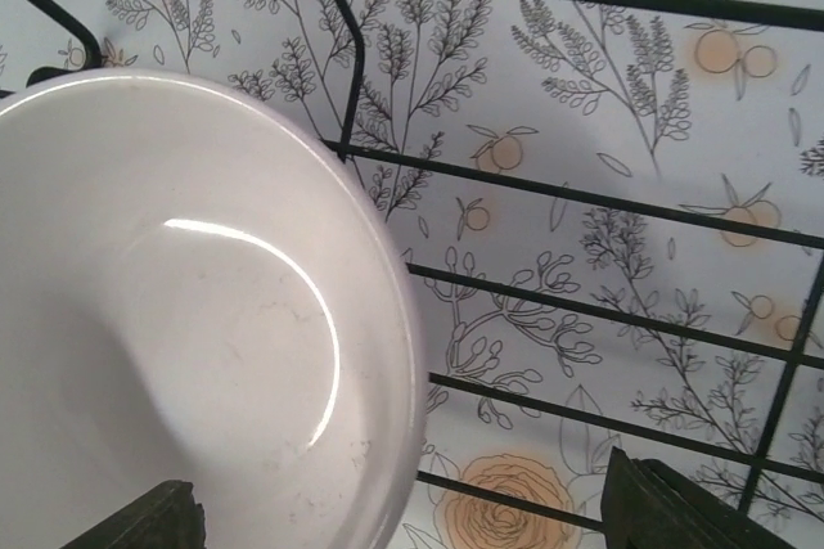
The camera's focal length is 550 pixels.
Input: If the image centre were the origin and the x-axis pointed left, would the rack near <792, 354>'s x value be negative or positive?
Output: negative
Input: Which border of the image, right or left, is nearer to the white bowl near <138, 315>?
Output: left
